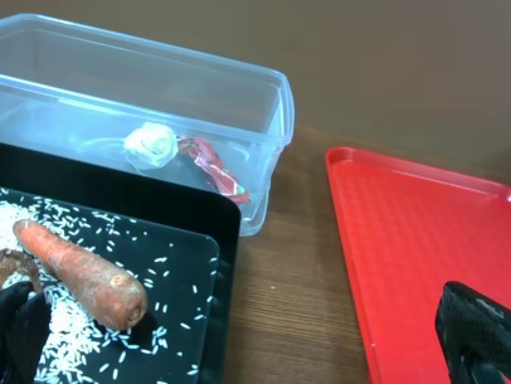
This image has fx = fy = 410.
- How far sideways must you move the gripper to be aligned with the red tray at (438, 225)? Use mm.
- For the red tray at (438, 225): 223 mm to the right.
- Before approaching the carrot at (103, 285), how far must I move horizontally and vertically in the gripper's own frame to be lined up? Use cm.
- The sideways and vertical offset from the gripper's axis to the carrot at (103, 285) is 8.5 cm to the left and 11.0 cm down.
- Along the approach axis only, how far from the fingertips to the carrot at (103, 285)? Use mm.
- Something like 122 mm.
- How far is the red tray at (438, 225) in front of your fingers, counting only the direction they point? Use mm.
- About 311 mm.
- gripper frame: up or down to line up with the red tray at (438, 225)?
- In the gripper frame, the vertical direction toward the red tray at (438, 225) is down.
